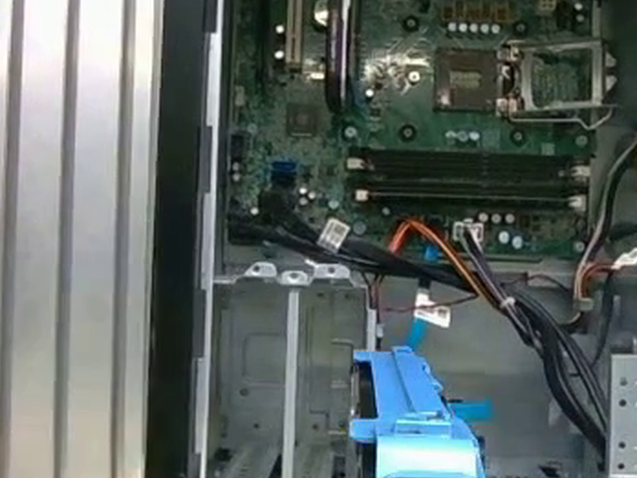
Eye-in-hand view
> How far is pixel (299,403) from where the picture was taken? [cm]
roughly 50.0 centimeters
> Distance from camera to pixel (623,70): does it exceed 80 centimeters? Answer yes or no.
no
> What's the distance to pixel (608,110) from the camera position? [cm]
roughly 46.9 centimeters
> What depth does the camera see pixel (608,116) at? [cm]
roughly 46.5 centimeters
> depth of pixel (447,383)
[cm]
roughly 49.8 centimeters
